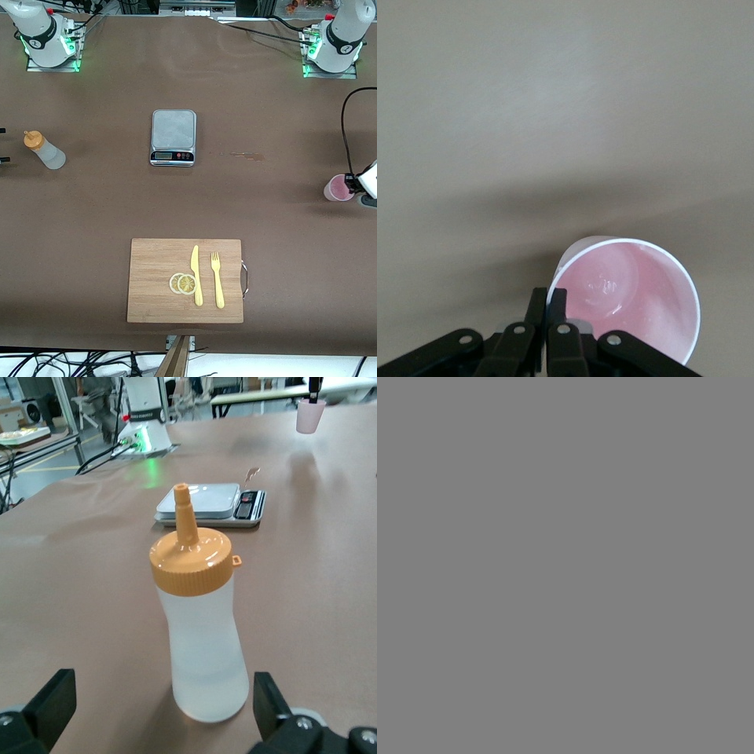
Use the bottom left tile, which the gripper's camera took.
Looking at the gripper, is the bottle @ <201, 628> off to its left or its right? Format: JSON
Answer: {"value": "right"}
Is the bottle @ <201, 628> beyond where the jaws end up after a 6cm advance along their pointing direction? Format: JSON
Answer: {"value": false}
